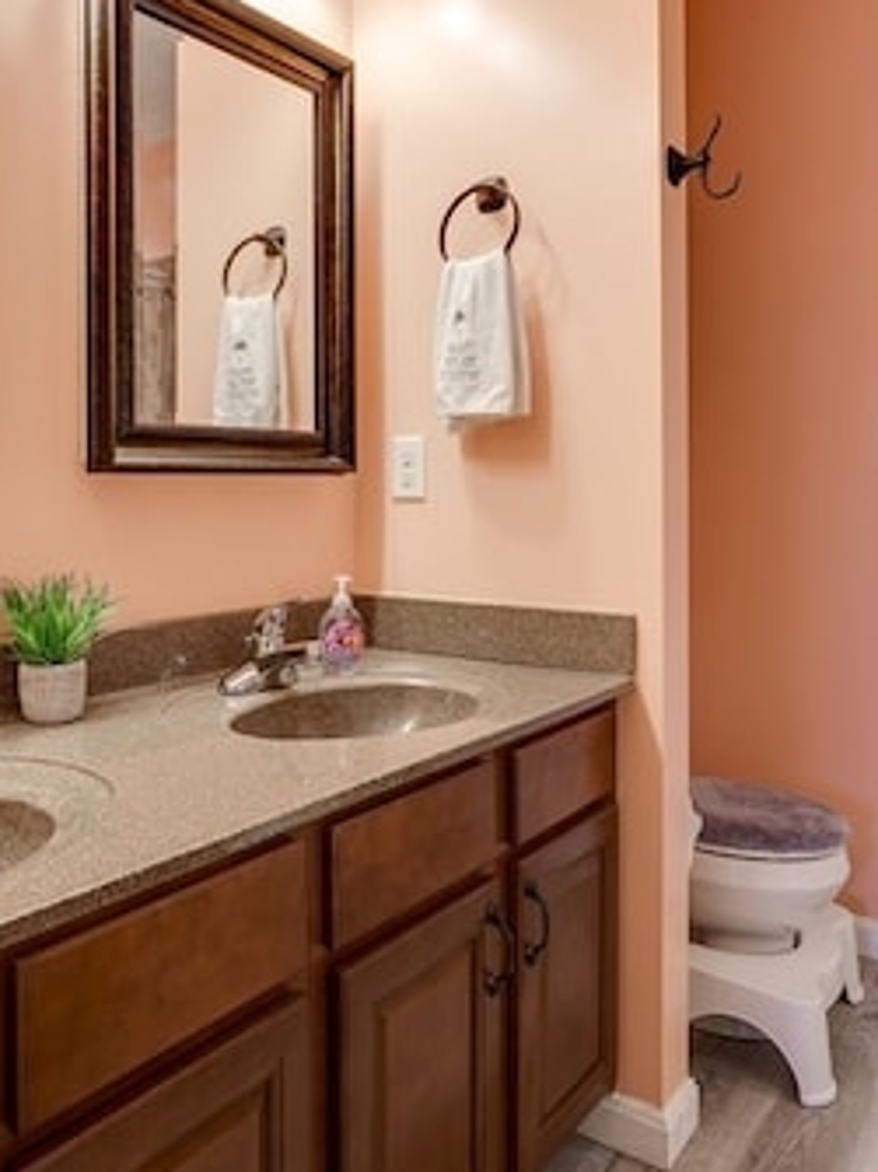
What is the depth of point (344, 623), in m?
1.844
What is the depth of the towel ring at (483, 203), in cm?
190.6
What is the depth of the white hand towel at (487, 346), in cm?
185.0
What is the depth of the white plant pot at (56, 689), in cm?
144.7
